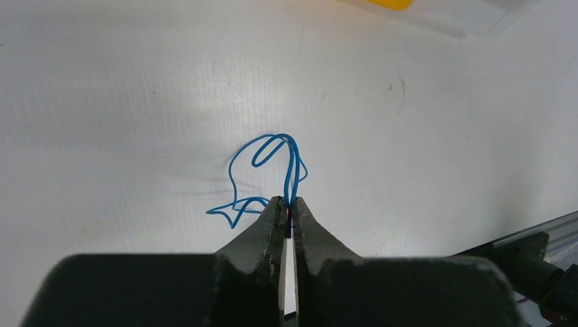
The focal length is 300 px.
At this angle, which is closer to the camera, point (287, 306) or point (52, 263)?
point (287, 306)

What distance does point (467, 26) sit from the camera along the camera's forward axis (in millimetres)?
318

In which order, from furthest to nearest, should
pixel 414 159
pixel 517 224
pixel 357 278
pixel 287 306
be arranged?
pixel 517 224, pixel 414 159, pixel 287 306, pixel 357 278

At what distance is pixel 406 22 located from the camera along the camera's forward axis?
28.8 cm

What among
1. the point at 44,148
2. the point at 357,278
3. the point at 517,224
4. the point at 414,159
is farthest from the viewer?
the point at 517,224

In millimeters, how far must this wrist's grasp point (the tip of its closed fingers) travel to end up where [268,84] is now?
138

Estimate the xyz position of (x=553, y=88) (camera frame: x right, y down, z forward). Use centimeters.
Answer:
(37.1, -11.5, 40.7)

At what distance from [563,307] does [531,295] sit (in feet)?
0.140

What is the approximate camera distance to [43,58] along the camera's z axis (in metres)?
0.189

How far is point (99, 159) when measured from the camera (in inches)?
8.50

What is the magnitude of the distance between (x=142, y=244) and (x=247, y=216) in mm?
91

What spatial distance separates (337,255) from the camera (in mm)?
75

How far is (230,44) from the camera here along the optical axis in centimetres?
23.1

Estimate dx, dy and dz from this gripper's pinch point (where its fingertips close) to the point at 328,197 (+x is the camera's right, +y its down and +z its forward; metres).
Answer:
(0.040, 0.011, 0.156)

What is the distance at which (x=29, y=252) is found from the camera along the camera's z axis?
0.214 metres

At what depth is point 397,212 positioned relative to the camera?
1.144 ft

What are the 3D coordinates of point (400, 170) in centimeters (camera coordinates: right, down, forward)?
(12.4, 0.1, 33.4)

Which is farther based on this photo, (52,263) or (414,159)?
(414,159)

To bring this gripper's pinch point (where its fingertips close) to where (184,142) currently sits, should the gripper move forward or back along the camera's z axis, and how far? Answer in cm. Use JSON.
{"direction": "forward", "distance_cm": 8.7}

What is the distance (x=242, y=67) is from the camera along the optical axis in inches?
9.43

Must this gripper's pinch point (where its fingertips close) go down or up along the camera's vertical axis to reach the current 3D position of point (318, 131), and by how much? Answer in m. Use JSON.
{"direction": "up", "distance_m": 0.055}

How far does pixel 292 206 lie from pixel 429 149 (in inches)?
10.86

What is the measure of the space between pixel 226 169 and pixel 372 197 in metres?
0.167

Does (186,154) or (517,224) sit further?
(517,224)

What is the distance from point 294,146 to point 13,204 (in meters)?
0.214

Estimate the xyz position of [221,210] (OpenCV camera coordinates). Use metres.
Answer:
(-0.063, 0.037, 0.263)

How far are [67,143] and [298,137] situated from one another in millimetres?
180
